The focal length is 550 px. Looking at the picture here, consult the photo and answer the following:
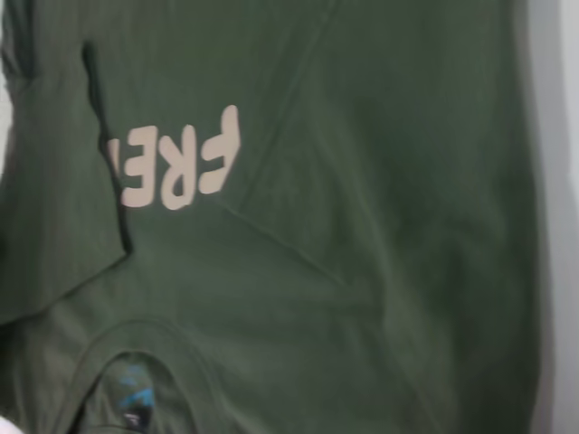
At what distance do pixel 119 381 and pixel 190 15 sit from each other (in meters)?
0.232

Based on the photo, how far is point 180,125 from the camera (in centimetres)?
33.6

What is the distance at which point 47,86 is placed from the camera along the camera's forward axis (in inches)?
17.80

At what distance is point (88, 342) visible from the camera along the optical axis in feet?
1.235

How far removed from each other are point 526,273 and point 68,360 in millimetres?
323

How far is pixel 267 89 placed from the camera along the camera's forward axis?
0.952 ft

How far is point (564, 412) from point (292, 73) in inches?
7.54

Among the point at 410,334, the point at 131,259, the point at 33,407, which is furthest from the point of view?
the point at 33,407

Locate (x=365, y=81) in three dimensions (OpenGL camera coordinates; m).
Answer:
(0.032, 0.062, -0.249)

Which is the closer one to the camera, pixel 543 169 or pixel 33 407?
pixel 543 169

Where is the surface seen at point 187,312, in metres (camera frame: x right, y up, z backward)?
(-0.061, -0.053, -0.311)

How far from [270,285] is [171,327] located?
3.18 inches

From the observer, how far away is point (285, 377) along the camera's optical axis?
0.259m

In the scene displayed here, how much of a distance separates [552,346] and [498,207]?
0.168ft

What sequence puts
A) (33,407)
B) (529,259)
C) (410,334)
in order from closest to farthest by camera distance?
(529,259) < (410,334) < (33,407)

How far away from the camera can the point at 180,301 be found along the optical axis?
317 millimetres

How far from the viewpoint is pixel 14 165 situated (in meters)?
0.465

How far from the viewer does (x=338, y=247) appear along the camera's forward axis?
9.74 inches

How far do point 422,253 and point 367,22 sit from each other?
111 millimetres

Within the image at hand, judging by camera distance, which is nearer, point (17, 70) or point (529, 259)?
point (529, 259)

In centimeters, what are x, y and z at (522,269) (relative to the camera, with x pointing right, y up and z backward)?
(8.0, -1.8, -19.5)

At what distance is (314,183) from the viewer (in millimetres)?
261

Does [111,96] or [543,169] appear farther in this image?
[111,96]
